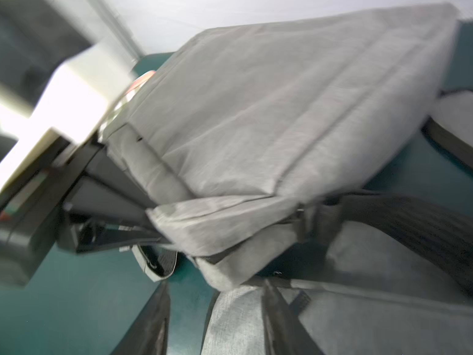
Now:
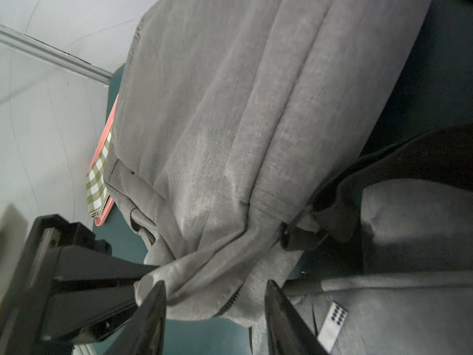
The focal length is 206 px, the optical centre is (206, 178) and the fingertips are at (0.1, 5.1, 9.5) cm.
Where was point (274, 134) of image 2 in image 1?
[314, 145]
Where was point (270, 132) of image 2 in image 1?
[311, 141]
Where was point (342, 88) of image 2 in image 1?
[365, 139]
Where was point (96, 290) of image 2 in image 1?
[117, 196]
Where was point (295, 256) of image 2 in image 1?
[282, 246]
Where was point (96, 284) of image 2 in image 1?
[116, 191]
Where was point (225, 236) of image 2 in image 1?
[252, 196]
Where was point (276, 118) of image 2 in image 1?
[318, 136]
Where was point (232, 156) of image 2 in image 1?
[274, 148]
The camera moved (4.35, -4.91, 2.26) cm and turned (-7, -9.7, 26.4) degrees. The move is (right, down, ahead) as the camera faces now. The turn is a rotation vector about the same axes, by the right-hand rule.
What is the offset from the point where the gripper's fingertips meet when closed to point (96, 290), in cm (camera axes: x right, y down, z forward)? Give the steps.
Match in image 1: (117, 196)
Lens distortion: small
With the camera's turn undone = (117, 196) rotated by (7, 9.7, -26.4) degrees = (166, 199)
Shift in y = 199 − 290 = -91 px
Pixels from centre = 199 − 178 = 21 px
Depth = (focal length × move down − pixels from centre × move ahead) / shift = (206 × (-4.91) − 21 × 2.26) / (-91) = (-1011.46 − 47.46) / (-91) = -1058.92 / (-91) = 11.6 cm
Right of the camera ≈ -6.2 cm
Down from the camera ≈ 5.9 cm
From the fingertips = (right, down, depth) − fingertips = (-6.2, 5.9, 11.6) − (0.1, 5.1, 9.5) = (-6.3, 0.8, 2.1) cm
Between the fingers? no
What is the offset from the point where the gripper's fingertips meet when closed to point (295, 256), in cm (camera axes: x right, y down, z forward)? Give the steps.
Match in image 1: (282, 246)
Lens distortion: small
With the camera's turn undone = (282, 246) rotated by (7, 9.7, -26.4) degrees = (340, 173)
Shift in y = 173 − 256 = -83 px
Pixels from centre = 173 − 178 = -5 px
Depth = (focal length × move down − pixels from centre × move ahead) / shift = (206 × (-4.91) − (-5) × 2.26) / (-83) = (-1011.46 − (-11.3)) / (-83) = -1000.16 / (-83) = 12.1 cm
Right of the camera ≈ 5.1 cm
Down from the camera ≈ 4.2 cm
From the fingertips = (right, down, depth) − fingertips = (5.1, 4.2, 12.1) − (0.1, 5.1, 9.5) = (5.0, -0.9, 2.6) cm
Between the fingers? no
